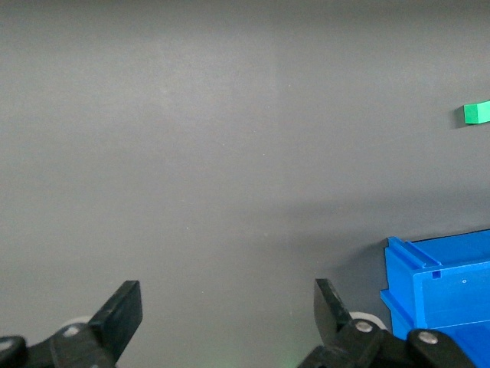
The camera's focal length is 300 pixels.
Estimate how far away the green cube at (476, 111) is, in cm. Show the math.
Real size ≈ 3.6 cm
Edges: (476, 103), (476, 123)
Size in pixels = 123 - 103 = 20 px
Distance from the camera = focal length · real size / size in pixels = 300 · 3.6 / 20 = 54.0 cm
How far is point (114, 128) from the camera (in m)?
0.57
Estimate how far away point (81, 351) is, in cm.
9.2
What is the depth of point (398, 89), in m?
0.55
